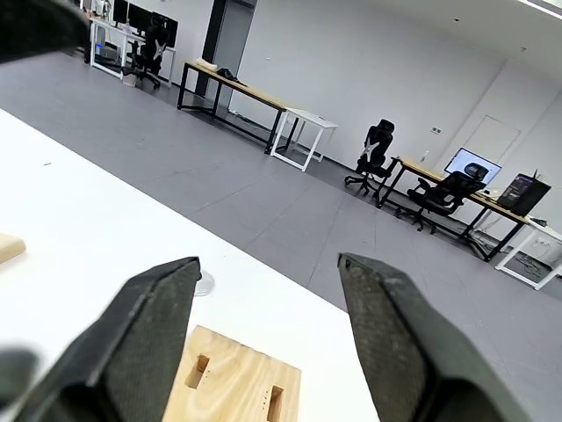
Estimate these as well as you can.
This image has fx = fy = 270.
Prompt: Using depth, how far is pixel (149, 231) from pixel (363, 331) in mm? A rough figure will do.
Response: 412mm

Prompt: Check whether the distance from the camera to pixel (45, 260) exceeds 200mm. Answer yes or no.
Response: yes

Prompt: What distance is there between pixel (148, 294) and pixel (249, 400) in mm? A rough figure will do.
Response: 175mm

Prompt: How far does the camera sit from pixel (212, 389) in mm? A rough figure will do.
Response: 200mm

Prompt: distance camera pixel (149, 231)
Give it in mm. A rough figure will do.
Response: 421mm

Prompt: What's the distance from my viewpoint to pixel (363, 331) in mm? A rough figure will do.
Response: 78mm

